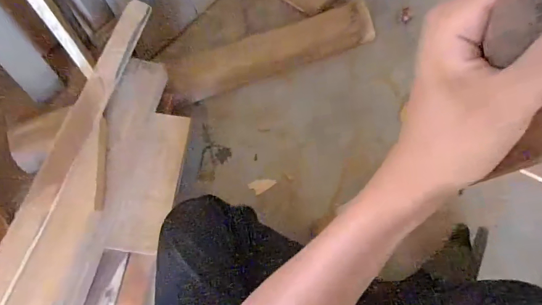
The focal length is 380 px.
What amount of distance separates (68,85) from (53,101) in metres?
0.06

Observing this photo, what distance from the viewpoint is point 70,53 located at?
780mm

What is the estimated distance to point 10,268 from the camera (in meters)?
0.53

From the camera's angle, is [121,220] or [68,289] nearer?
[68,289]

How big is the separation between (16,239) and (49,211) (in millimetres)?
56

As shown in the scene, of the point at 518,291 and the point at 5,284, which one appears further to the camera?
the point at 518,291

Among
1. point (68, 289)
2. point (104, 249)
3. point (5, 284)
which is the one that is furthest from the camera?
point (104, 249)

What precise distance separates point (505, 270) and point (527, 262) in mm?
46

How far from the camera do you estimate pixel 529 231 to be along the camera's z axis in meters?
0.73

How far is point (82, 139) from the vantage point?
0.62 metres

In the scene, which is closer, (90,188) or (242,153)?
(90,188)

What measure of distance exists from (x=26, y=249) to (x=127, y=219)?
156mm

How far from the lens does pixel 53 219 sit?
0.57m

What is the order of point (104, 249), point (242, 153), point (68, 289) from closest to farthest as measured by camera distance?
point (68, 289)
point (104, 249)
point (242, 153)

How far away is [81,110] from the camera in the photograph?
2.065 feet

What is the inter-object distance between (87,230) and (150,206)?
4.48 inches

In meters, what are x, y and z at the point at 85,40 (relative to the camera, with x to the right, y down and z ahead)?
(-0.442, -0.265, 0.885)

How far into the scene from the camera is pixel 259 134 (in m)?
0.83

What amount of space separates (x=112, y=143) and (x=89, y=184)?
0.08 meters

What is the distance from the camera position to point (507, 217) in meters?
0.76

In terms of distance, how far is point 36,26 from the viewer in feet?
2.56

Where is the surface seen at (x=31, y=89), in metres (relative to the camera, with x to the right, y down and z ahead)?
(-0.504, -0.132, 0.777)

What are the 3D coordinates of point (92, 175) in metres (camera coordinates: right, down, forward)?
(-0.296, 0.038, 0.616)
